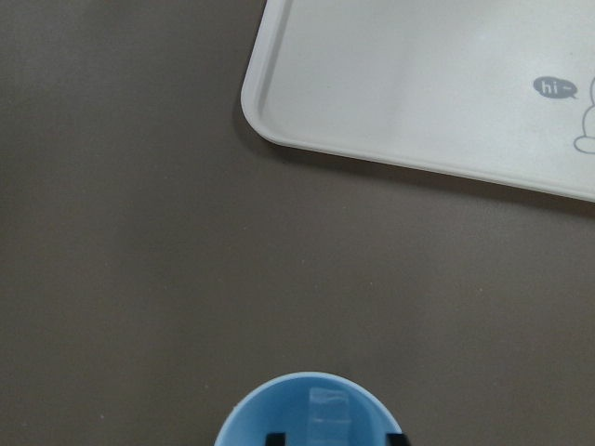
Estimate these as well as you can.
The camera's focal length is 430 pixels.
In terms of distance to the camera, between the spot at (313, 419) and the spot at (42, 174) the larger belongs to the spot at (42, 174).
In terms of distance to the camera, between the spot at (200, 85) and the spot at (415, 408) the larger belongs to the spot at (200, 85).
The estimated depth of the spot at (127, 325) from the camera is 259 mm.
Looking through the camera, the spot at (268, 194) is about 277 mm away.
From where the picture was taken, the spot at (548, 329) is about 248 mm away.
